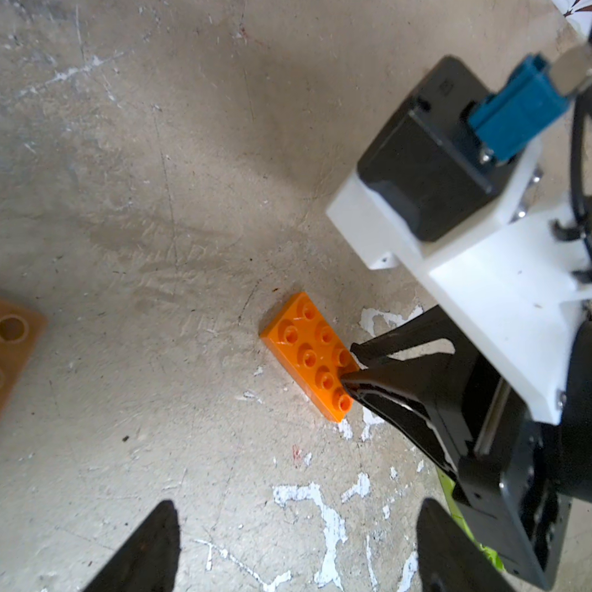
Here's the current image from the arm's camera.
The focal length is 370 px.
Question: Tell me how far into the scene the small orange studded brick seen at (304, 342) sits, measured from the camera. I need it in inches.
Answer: 7.5 inches

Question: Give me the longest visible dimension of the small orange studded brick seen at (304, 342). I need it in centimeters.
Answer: 6.1 centimeters

